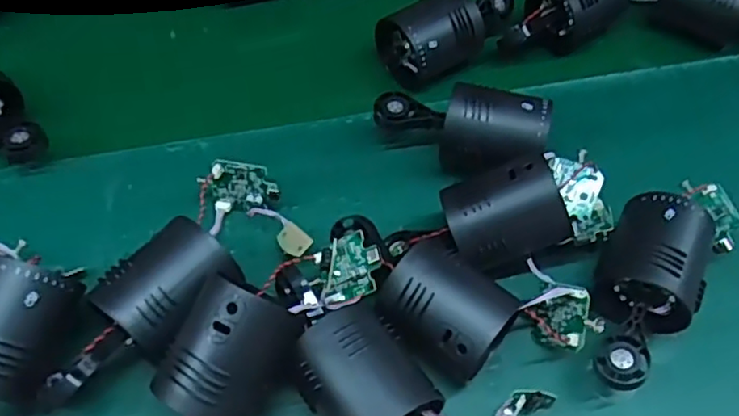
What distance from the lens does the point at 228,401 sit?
30.7cm

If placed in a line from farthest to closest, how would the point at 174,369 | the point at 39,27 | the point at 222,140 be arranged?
the point at 39,27, the point at 222,140, the point at 174,369

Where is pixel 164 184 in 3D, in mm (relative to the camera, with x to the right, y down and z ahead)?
(-140, -16, 449)

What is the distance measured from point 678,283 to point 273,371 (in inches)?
8.68

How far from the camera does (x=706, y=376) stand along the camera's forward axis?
14.63 inches

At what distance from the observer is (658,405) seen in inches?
14.18

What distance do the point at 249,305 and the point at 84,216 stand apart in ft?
0.605

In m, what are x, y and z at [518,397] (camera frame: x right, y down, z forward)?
(0.081, 0.102, 0.343)

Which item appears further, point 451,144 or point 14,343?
point 451,144

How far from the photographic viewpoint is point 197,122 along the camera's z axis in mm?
617

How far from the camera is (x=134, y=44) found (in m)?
0.588

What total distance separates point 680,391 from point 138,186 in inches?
14.42

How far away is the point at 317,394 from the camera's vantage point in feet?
1.041

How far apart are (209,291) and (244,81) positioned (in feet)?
1.098

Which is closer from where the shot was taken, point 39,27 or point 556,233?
point 556,233

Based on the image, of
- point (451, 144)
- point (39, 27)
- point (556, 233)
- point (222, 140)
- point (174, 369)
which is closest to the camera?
point (174, 369)

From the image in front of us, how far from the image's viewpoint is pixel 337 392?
31.2 cm

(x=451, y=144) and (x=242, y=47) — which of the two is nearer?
(x=451, y=144)

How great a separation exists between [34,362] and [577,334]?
28.4 cm

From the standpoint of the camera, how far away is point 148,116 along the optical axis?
1.995ft

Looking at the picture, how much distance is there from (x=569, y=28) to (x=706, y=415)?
1.007ft

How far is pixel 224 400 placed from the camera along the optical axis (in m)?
0.306

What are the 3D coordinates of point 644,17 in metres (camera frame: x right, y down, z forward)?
(0.247, -0.171, 0.568)
